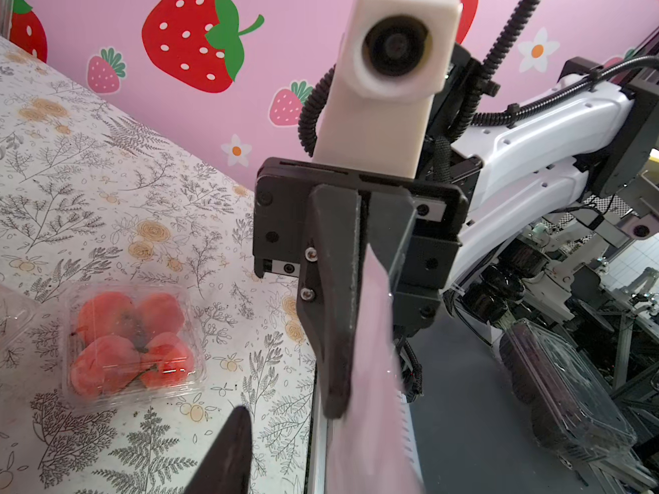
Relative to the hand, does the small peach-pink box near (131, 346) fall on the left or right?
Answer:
Left.
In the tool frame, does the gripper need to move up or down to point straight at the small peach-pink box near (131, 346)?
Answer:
Down.
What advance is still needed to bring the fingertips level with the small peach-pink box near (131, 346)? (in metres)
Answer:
0.124 m.
